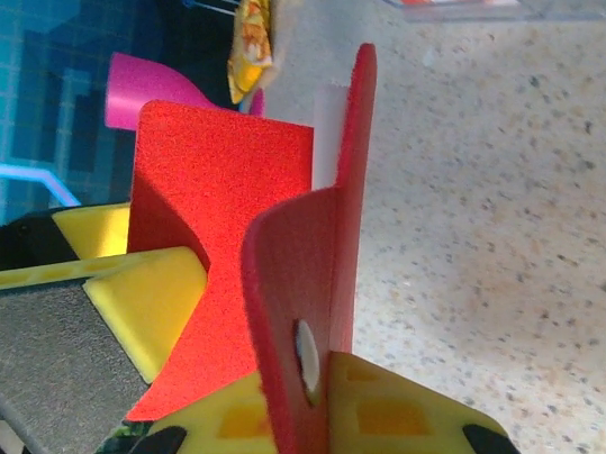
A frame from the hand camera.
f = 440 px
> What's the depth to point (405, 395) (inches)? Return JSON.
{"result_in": 2.8}
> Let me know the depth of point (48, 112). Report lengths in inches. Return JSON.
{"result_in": 24.1}
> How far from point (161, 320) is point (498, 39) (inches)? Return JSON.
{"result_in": 6.3}
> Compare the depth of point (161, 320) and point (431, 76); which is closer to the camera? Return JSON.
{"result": "point (161, 320)"}
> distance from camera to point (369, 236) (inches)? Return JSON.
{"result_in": 9.8}
